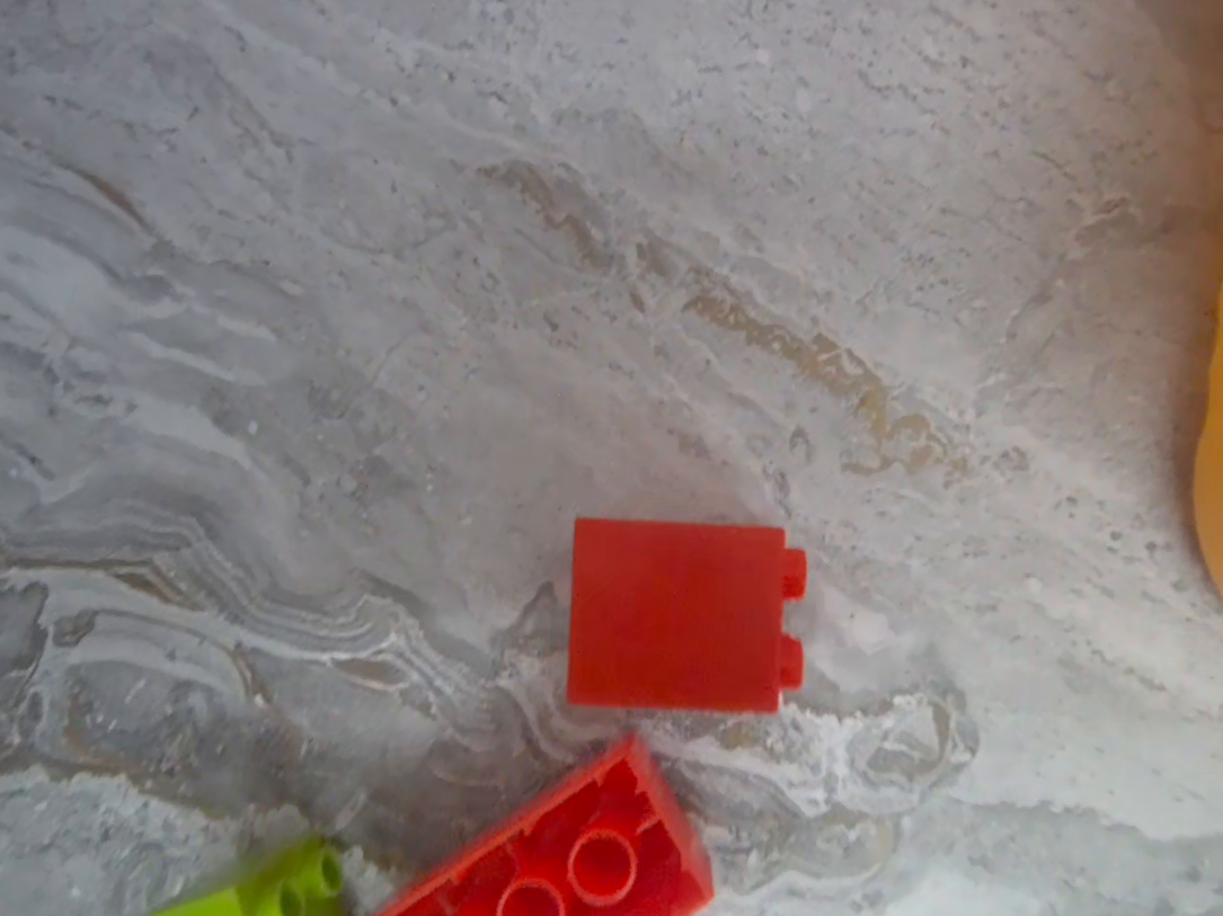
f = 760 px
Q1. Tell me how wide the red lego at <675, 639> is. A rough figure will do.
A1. 0.04 m

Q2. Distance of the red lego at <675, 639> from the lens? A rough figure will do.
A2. 0.14 m

